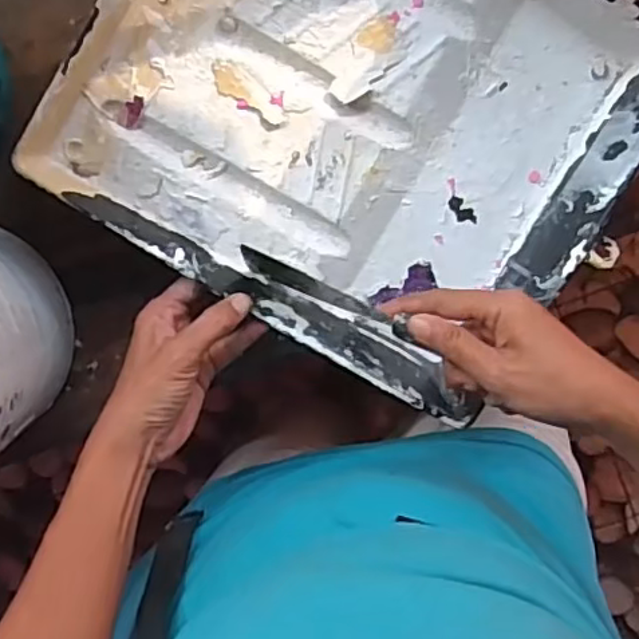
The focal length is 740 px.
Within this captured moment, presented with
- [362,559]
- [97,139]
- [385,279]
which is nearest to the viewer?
[362,559]

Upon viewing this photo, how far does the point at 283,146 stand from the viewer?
0.489 m

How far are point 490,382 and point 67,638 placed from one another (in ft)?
0.829

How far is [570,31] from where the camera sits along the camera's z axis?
49.2cm

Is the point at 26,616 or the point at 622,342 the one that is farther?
the point at 622,342

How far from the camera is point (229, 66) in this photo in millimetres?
472

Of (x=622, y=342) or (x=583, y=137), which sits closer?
(x=583, y=137)

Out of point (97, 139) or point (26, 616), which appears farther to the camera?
point (97, 139)

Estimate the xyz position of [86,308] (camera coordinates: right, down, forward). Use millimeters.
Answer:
(-177, -9, 563)

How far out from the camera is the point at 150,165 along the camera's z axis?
1.589ft

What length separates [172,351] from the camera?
1.458 feet

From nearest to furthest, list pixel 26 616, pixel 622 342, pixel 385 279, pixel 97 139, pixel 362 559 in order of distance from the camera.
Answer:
1. pixel 362 559
2. pixel 26 616
3. pixel 97 139
4. pixel 385 279
5. pixel 622 342

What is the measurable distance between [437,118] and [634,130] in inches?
4.93

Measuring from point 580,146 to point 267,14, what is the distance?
0.234 meters

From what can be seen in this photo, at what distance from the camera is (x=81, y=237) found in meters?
0.555

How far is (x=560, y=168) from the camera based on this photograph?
1.700 feet

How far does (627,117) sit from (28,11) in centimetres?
42.3

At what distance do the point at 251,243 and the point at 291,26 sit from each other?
146 mm

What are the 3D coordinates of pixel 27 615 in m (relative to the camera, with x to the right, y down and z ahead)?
(-0.145, 0.145, 0.384)

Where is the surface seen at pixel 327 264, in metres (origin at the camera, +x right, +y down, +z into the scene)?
(0.005, -0.039, 0.514)

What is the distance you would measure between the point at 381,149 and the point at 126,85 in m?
0.174

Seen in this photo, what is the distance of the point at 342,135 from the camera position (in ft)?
1.611

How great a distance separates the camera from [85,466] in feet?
1.437
